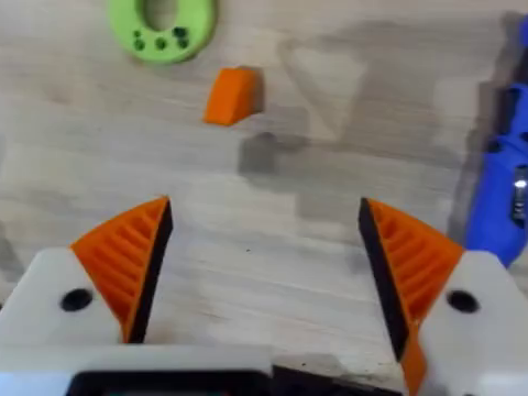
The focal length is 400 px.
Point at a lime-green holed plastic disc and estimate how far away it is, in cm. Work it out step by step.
Location: (169, 45)
Edge pixels: (114, 31), (212, 31)
Span in pixels = 212 - 114 = 98 px
True span ≈ 8.3 cm
Depth = focal length * true span / span in pixels = 400 * 8.3 / 98 = 33.9 cm
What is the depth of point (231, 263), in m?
0.408
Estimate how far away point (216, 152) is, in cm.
37.6
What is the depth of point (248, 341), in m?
0.433
